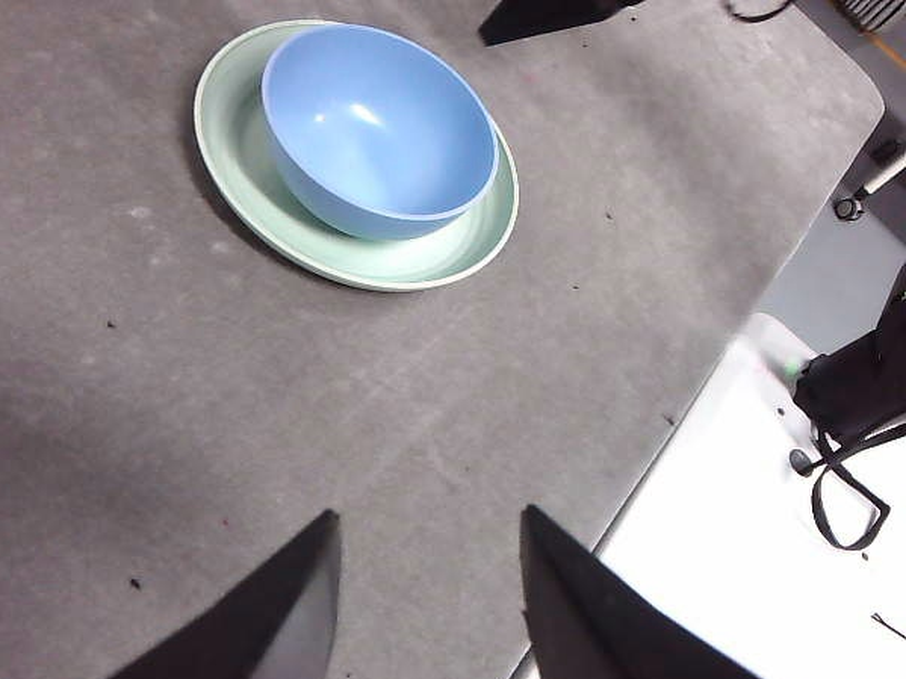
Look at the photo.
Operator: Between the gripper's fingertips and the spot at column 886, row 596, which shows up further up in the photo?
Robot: The gripper's fingertips
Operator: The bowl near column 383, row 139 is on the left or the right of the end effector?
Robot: Left
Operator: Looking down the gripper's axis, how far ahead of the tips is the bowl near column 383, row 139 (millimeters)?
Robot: Roughly 366 millimeters
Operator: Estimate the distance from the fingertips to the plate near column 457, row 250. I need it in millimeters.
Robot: Roughly 324 millimeters
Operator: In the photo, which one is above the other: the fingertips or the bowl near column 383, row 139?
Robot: The bowl near column 383, row 139
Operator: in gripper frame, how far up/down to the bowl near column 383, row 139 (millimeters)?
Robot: Up: 51 millimeters
